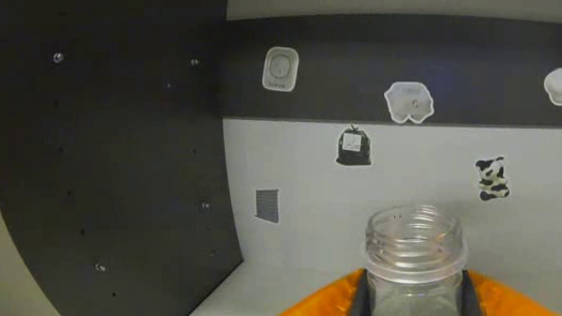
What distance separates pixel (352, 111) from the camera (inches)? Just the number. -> 12.3
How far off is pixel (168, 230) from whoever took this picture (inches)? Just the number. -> 11.7
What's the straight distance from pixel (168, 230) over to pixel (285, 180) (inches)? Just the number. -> 5.3
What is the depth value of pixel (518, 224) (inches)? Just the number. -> 10.7
